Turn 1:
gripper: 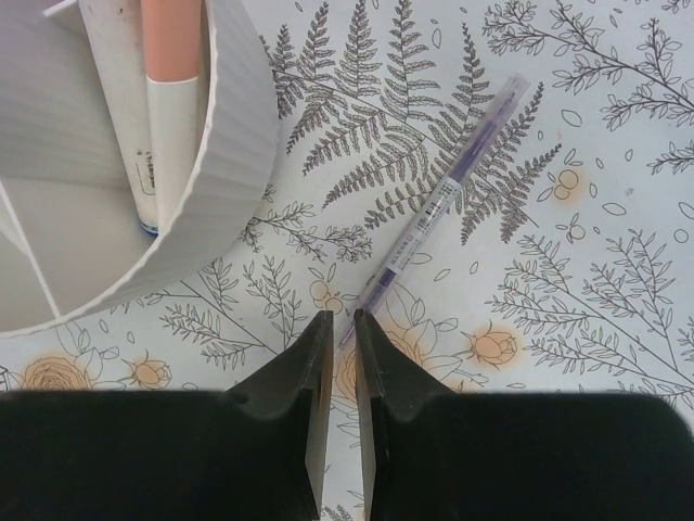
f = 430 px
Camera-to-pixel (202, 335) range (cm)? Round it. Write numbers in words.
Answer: twenty-one centimetres
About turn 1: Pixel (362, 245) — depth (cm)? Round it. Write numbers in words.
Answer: twenty centimetres
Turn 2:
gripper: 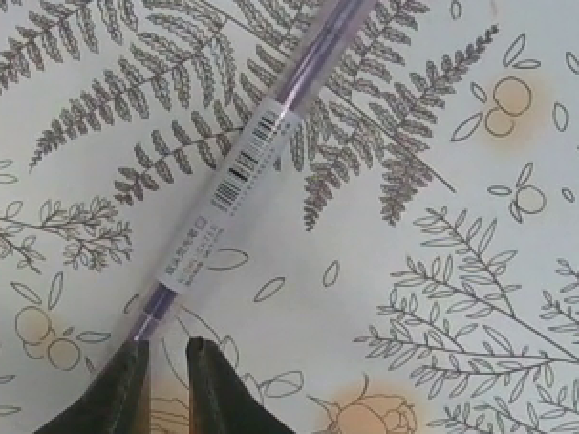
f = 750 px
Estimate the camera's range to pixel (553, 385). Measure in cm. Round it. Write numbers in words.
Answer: nineteen centimetres
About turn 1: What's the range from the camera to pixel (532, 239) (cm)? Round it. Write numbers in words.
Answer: nineteen centimetres
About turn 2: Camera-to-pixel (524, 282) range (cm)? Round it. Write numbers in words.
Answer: nineteen centimetres
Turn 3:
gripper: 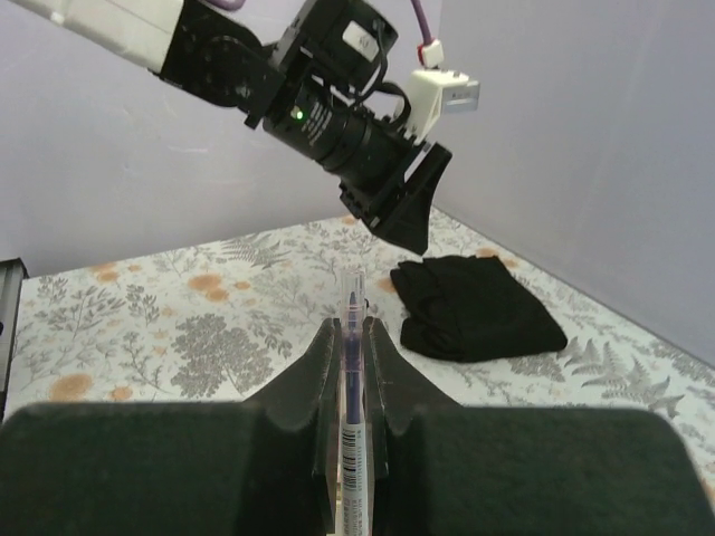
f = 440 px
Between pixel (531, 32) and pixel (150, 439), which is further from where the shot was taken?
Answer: pixel (531, 32)
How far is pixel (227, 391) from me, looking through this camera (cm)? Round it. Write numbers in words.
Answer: forty-five centimetres
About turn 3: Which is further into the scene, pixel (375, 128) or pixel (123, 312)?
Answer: pixel (123, 312)
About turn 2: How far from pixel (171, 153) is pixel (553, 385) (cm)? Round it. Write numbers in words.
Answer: eleven centimetres
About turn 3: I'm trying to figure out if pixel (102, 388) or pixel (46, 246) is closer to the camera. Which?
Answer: pixel (102, 388)
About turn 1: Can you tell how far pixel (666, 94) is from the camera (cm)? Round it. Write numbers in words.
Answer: eighteen centimetres
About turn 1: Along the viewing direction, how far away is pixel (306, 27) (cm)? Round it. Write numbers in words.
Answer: nineteen centimetres
